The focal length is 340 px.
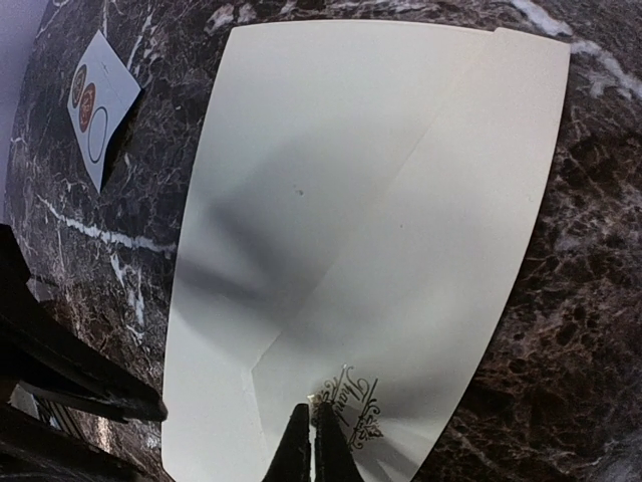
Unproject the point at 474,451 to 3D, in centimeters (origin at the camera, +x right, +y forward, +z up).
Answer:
(4.4, 7.3, -5.6)

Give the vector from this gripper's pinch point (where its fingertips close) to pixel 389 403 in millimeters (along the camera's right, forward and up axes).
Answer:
(21, -9, 8)

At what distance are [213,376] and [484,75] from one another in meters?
0.131

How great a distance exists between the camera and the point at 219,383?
12.0 centimetres

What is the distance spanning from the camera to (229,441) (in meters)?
0.119

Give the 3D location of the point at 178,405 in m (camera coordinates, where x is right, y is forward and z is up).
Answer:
(-0.061, 0.137, -0.074)

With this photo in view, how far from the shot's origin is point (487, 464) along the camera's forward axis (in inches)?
2.80

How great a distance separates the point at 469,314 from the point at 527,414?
3.1cm

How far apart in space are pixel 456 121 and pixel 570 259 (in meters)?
0.042

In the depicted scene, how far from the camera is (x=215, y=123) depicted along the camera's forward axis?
0.380ft

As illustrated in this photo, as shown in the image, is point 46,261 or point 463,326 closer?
point 463,326

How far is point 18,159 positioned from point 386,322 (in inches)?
19.22

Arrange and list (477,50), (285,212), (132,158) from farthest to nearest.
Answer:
(132,158) > (285,212) > (477,50)

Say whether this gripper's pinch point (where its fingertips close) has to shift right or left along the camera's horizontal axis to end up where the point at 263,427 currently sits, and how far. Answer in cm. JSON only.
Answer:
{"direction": "left", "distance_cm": 1.7}

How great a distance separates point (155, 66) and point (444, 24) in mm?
130

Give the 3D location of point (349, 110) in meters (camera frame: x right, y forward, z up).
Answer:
(0.010, 0.088, 0.035)

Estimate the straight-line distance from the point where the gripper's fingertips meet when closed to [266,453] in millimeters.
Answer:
34

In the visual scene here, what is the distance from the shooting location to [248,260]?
0.355 ft

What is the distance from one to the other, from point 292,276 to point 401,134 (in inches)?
1.96

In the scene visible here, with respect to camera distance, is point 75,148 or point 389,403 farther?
point 75,148

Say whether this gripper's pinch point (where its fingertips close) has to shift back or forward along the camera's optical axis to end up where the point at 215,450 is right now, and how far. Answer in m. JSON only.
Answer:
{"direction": "forward", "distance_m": 0.032}

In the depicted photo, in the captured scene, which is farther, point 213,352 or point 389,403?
point 213,352

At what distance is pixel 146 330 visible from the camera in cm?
14.7

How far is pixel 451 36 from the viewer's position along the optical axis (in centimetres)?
7.2

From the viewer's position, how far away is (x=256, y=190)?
10.6 cm

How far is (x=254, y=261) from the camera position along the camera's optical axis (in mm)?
107

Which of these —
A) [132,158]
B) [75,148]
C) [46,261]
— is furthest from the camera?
[46,261]
